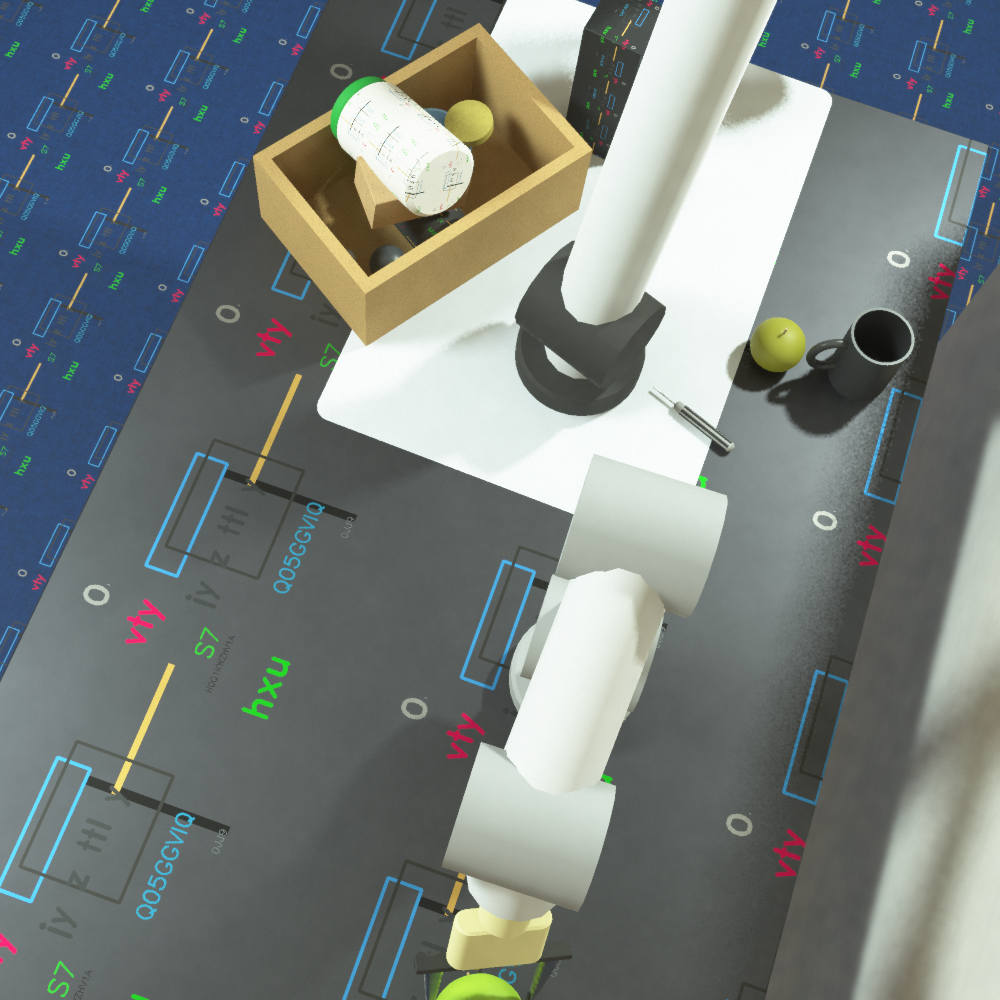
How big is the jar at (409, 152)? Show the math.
True span ~ 16.6 cm
Opposite edges: (341, 93), (459, 196)
Span in pixels = sqrt((459 - 341)**2 + (196 - 93)**2) = 157 px
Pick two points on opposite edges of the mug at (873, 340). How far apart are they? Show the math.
True span ~ 10.3 cm
Opposite edges: (833, 384), (898, 314)
Span in pixels = sqrt((898 - 833)**2 + (384 - 314)**2) = 96 px
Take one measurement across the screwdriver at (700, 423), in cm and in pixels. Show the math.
True span ~ 10.9 cm
Opposite edges: (653, 387), (732, 448)
Span in pixels = sqrt((732 - 653)**2 + (448 - 387)**2) = 100 px
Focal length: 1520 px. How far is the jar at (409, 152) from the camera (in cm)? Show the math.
Distance = focal length * true span / span in pixels = 1520 * 16.6 / 157 = 160.7 cm
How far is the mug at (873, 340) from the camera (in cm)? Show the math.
Distance = focal length * true span / span in pixels = 1520 * 10.3 / 96 = 163.1 cm
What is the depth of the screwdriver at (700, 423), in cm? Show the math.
Distance = focal length * true span / span in pixels = 1520 * 10.9 / 100 = 165.7 cm
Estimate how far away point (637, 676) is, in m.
1.156
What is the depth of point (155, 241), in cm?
249.2
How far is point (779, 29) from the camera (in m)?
2.740
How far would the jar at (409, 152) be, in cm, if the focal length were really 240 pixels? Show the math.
Distance = focal length * true span / span in pixels = 240 * 16.6 / 157 = 25.4 cm
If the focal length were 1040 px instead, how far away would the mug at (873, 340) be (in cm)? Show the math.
Distance = focal length * true span / span in pixels = 1040 * 10.3 / 96 = 111.6 cm
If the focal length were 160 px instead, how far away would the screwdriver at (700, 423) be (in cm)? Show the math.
Distance = focal length * true span / span in pixels = 160 * 10.9 / 100 = 17.4 cm
